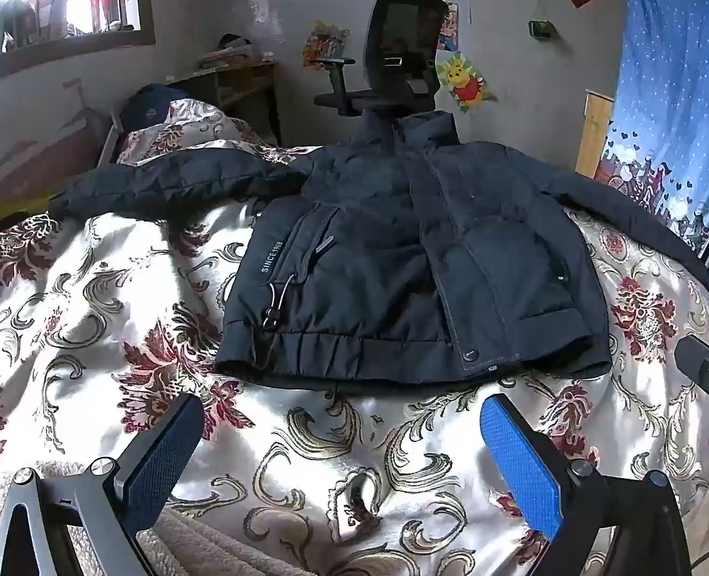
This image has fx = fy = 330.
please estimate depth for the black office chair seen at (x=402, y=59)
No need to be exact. It's roughly 43 in from the lens.
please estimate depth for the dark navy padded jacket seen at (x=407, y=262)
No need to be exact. It's roughly 13 in from the lens.
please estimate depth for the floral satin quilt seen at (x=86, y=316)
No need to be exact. It's roughly 9 in from the lens.
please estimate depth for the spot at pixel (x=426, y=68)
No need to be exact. It's roughly 46 in from the lens.
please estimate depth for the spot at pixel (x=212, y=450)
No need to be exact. It's roughly 8 in from the lens.
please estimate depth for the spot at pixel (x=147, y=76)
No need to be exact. It's roughly 37 in from the lens.
